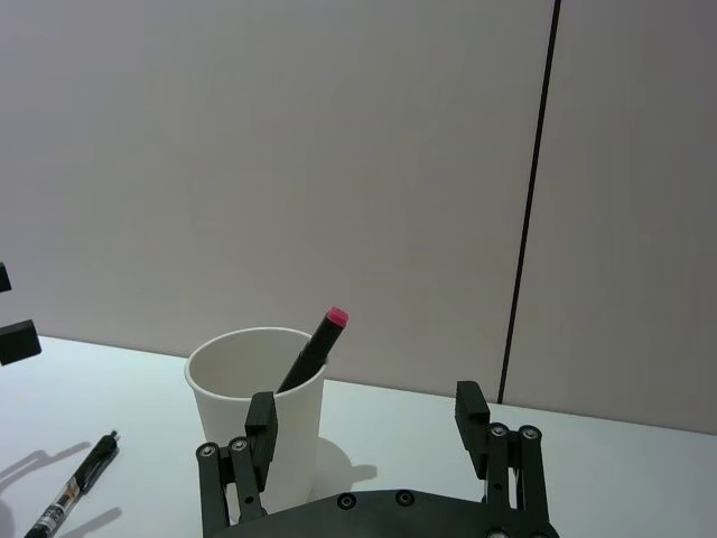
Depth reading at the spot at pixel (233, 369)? ~30.7 centimeters
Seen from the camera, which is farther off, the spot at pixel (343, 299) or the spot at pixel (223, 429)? The spot at pixel (343, 299)
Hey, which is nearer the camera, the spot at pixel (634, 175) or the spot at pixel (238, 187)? The spot at pixel (634, 175)
